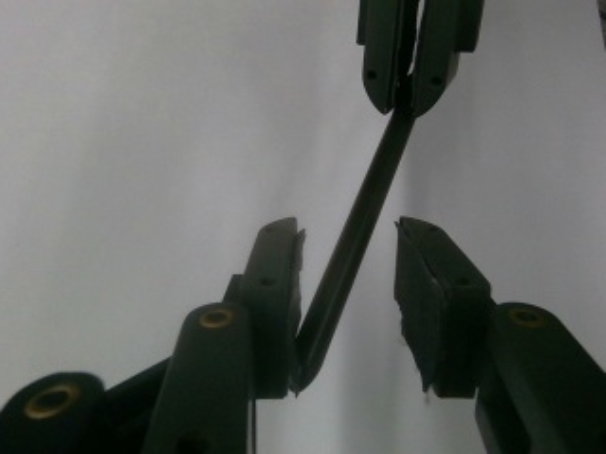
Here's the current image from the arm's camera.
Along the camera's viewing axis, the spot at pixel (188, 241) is 18.7 centimetres out.
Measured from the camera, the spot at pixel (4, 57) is 23.9 centimetres away.
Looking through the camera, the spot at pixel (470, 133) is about 19.4 centimetres away.
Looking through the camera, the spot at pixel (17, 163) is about 21.1 centimetres away.
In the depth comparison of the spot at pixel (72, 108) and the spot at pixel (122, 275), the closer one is the spot at pixel (122, 275).
